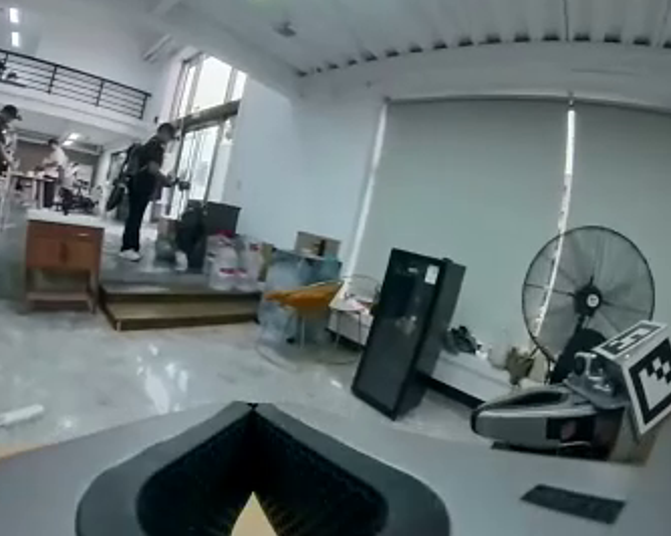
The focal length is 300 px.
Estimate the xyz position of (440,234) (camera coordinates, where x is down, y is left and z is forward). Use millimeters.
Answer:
(-311, -1024, 2988)

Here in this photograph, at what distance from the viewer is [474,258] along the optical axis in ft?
9.177

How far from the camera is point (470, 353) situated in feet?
8.474

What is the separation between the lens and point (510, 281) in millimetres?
2605

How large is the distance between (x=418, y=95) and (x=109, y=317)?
3.663 metres

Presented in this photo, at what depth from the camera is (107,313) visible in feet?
7.031

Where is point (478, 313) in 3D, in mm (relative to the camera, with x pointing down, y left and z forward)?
(411, -1293, 2743)

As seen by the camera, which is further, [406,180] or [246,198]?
[246,198]

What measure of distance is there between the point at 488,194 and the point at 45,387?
3619mm

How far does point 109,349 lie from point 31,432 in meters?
0.969

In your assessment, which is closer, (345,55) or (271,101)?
(345,55)

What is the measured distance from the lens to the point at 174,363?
1.918 m

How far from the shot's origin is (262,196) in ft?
13.848

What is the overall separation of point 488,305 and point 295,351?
178.6 centimetres

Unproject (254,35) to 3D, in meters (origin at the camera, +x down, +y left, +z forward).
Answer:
(-2.601, 0.769, 2.743)

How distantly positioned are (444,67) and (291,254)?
241.2 centimetres

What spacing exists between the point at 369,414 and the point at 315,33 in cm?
350.0

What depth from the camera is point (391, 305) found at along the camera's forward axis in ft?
7.047

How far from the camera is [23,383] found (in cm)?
104.5

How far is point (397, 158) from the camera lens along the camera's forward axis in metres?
3.245

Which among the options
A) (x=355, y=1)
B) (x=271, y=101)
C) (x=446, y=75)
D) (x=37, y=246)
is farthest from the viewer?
(x=271, y=101)

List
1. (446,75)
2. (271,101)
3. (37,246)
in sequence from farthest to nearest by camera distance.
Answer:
1. (271,101)
2. (446,75)
3. (37,246)

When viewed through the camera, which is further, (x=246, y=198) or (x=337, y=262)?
(x=246, y=198)
